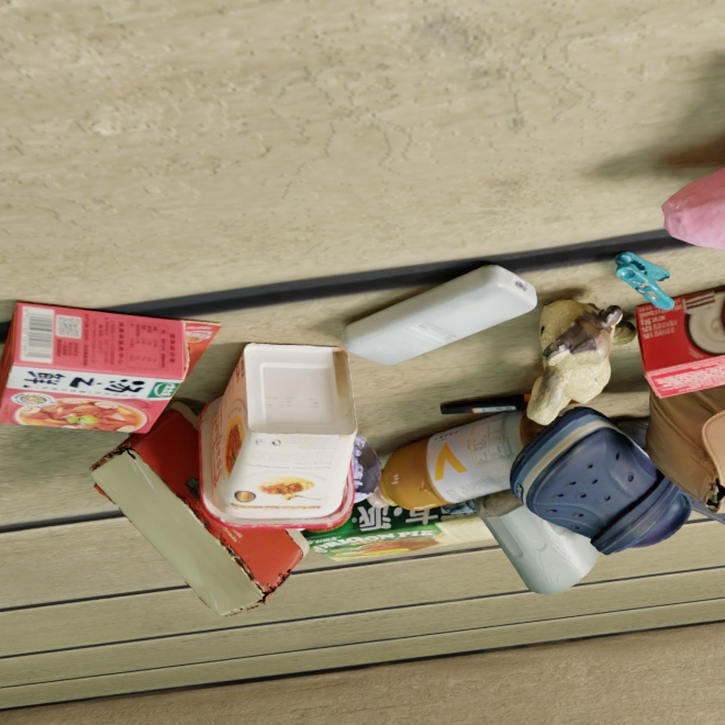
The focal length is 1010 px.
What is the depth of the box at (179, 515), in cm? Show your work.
Edge pixels: (129, 436), (269, 596)
Actual span ≈ 17.2 cm
Span in pixels = √((269 − 129)² + (596 − 436)²) = 213 px
Distance from the camera = focal length × actual span ÷ span in pixels = 1010 × 17.2 ÷ 213 = 81.6 cm
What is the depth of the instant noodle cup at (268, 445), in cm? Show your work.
Edge pixels: (277, 344), (277, 525)
Actual span ≈ 13.5 cm
Span in pixels = 525 − 344 = 181 px
Distance from the camera = focal length × actual span ÷ span in pixels = 1010 × 13.5 ÷ 181 = 75.3 cm
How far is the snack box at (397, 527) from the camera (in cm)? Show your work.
Edge pixels: (304, 536), (480, 519)
Actual span ≈ 19.4 cm
Span in pixels = √((480 − 304)² + (536 − 519)²) = 177 px
Distance from the camera = focal length × actual span ÷ span in pixels = 1010 × 19.4 ÷ 177 = 110.7 cm
